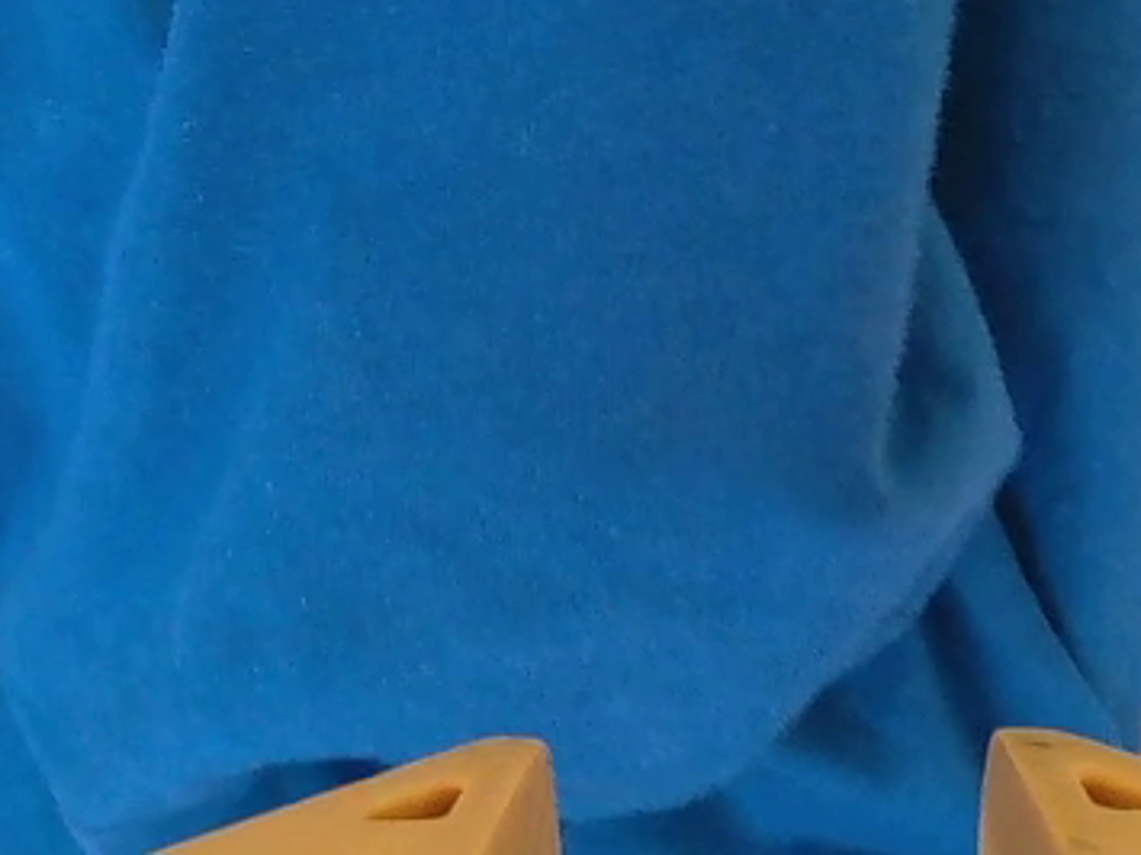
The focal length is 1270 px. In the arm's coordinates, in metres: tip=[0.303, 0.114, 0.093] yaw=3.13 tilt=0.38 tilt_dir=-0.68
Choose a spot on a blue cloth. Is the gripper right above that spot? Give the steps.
Blue cloth: at (454, 139)
Where the gripper would land: (872, 610)
Gap right in the image ≈ -0.042 m
Gap up in the image ≈ 0.046 m
Image right, in the arm's axes = (cos(yaw), sin(yaw)) = (cos(3.13), sin(3.13)) = (-1.000, 0.012)
Image up, in the arm's axes = (-sin(yaw), cos(yaw)) = (-0.012, -1.000)
Move = gap right · image right + gap up · image up = -0.042 · (-1.000, 0.012) + 0.046 · (-0.012, -1.000) = (0.041, -0.047) m
Target = tip + move = (0.303, 0.114) + (0.041, -0.047) = (0.344, 0.067) m
Distance to move = √(0.041² + (-0.047)²) = 0.062 m
Lined up (within 0.02 m)? 0.062 ≥ 0.02, so no
